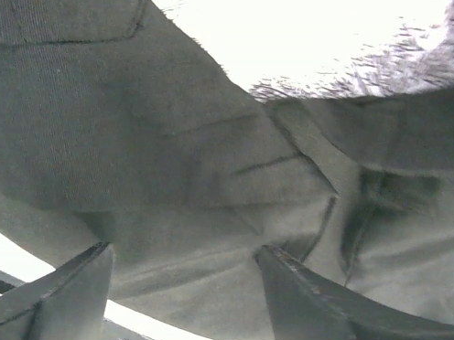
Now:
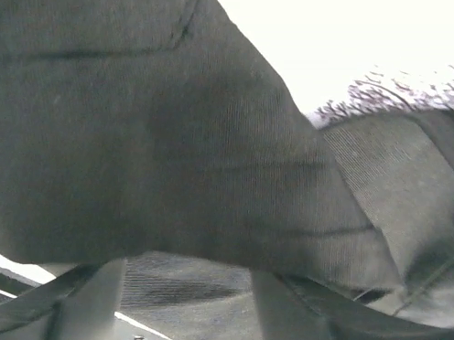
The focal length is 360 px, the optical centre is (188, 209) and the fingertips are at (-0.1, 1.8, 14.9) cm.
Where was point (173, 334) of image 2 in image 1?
[158, 313]
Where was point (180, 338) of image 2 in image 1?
[164, 317]
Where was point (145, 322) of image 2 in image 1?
[133, 306]
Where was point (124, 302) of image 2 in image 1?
[111, 293]
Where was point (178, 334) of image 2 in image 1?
[163, 313]
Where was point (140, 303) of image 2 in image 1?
[127, 292]
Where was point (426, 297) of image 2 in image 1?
[358, 263]
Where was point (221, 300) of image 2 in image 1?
[197, 280]
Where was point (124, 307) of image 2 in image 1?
[113, 297]
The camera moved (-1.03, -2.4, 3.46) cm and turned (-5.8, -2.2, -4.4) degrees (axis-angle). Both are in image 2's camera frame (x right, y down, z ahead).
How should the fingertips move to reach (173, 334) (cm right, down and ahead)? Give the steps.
In image 1: (158, 313)
Lens distortion: small
Without the rotation = (158, 313) rotated by (5.8, 2.2, 4.4) degrees = (166, 272)
Shift in y = 272 − 334 = -62 px
Pixels from centre = 272 − 209 = 63 px
Depth = (focal length × move down − pixels from centre × move ahead) ÷ shift = (360 × (-2.4) − 63 × 3.46) ÷ (-62) = (-864 − 217.98) ÷ (-62) = -1081.98 ÷ (-62) = 17.5 cm
Right of the camera = (x − centre x) × depth ÷ focal length = (173 − 188) × 17.5 ÷ 360 = -0.7 cm
Down from the camera = (y − centre y) × depth ÷ focal length = (334 − 209) × 17.5 ÷ 360 = 6.1 cm
From the fingertips = (right, down, depth) − fingertips = (-0.7, 6.1, 17.5) − (-0.1, 1.8, 14.9) = (-0.6, 4.3, 2.6) cm
Between the fingers? no
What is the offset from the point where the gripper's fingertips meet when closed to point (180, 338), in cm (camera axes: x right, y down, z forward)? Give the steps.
In image 1: (164, 317)
Lens distortion: small
Without the rotation = (164, 317) rotated by (5.8, 2.2, 4.4) degrees = (172, 277)
Shift in y = 277 − 338 = -61 px
Pixels from centre = 277 − 209 = 68 px
Depth = (focal length × move down − pixels from centre × move ahead) ÷ shift = (360 × (-2.4) − 68 × 3.46) ÷ (-61) = (-864 − 235.28) ÷ (-61) = -1099.28 ÷ (-61) = 18.0 cm
Right of the camera = (x − centre x) × depth ÷ focal length = (180 − 188) × 18.0 ÷ 360 = -0.4 cm
Down from the camera = (y − centre y) × depth ÷ focal length = (338 − 209) × 18.0 ÷ 360 = 6.5 cm
From the fingertips = (right, down, depth) − fingertips = (-0.4, 6.5, 18.0) − (-0.1, 1.8, 14.9) = (-0.3, 4.7, 3.1) cm
Between the fingers? no
